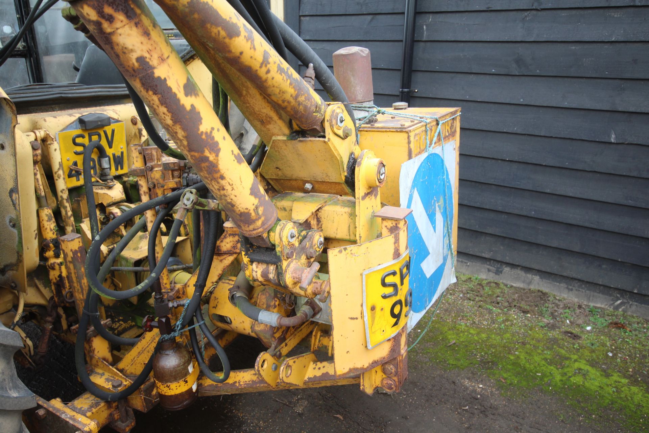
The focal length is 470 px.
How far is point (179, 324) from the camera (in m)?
1.887
